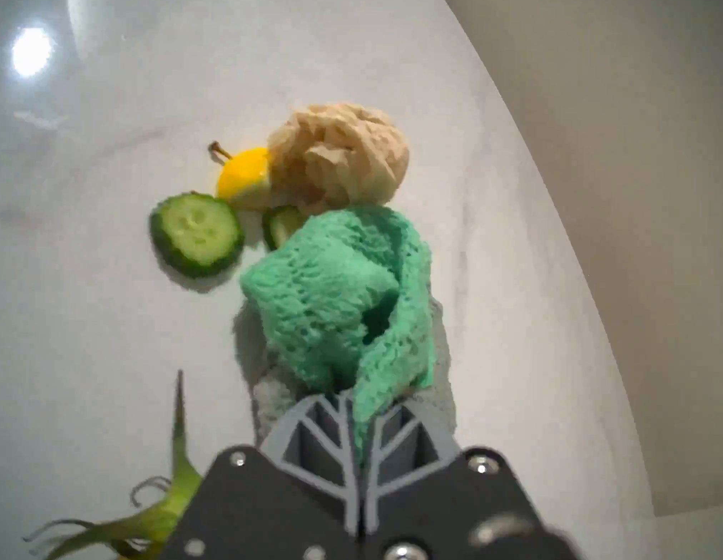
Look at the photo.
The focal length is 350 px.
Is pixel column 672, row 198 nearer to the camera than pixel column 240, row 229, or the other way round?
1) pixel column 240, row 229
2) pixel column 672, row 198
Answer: 1
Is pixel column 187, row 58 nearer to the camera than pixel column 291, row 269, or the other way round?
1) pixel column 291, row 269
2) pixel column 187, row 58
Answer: 1
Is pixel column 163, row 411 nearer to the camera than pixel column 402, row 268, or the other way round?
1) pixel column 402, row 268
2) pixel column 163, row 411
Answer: 2
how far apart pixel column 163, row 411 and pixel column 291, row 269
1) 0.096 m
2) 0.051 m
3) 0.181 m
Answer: 2
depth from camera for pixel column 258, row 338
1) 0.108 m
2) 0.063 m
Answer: 1
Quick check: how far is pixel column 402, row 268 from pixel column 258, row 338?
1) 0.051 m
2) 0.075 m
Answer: 1
